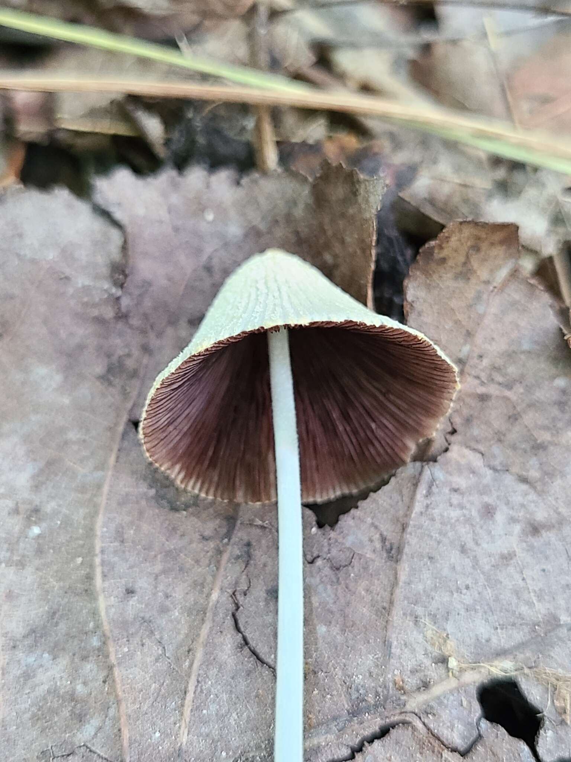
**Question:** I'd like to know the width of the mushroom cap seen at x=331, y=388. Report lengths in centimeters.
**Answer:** 2.5 centimeters

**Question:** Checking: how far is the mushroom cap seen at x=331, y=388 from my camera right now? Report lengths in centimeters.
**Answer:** 7.9 centimeters

